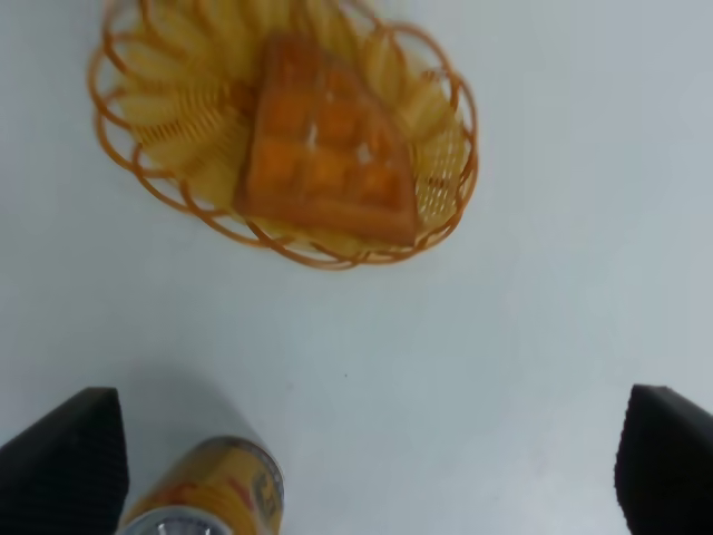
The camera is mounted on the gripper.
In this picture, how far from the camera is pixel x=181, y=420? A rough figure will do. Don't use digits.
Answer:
three hundred sixty-one millimetres
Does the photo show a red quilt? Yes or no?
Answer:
no
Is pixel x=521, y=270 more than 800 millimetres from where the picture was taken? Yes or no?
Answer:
no
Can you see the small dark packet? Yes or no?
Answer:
no
